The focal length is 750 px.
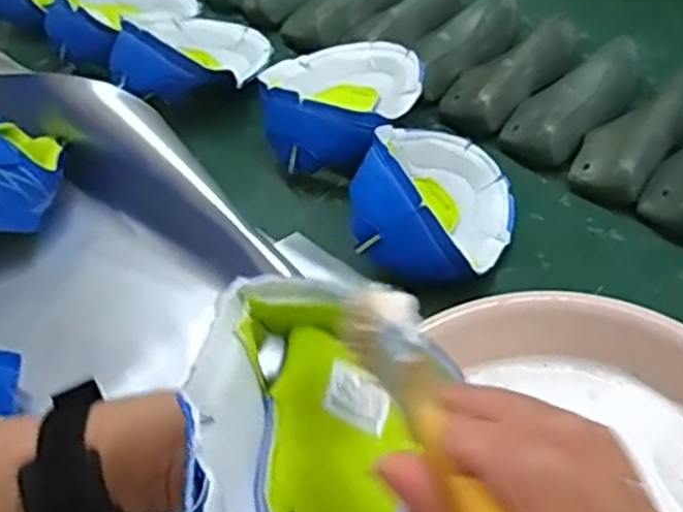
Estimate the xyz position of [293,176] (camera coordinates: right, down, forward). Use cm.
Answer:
(-4.8, -8.9, 84.6)

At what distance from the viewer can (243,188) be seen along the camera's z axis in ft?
2.868

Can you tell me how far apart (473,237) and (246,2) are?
541 millimetres

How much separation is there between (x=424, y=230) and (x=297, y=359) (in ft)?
1.142

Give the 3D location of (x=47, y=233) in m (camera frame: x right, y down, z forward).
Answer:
(-0.287, -0.023, 0.807)

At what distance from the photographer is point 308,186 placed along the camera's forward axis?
847mm

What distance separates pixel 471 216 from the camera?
2.580 ft

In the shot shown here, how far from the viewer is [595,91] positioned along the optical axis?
826mm

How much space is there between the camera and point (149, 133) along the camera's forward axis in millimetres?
794

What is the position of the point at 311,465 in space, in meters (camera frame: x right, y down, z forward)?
(-0.011, 0.090, 0.329)

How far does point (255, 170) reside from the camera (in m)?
0.886

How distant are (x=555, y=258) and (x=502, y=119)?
20.8 centimetres

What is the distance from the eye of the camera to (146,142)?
2.613 ft

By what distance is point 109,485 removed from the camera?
39.5 centimetres

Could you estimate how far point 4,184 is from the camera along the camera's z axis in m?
0.776

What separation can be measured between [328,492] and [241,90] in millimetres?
697

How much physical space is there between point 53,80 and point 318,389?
589mm

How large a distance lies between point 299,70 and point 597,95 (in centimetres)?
35.3
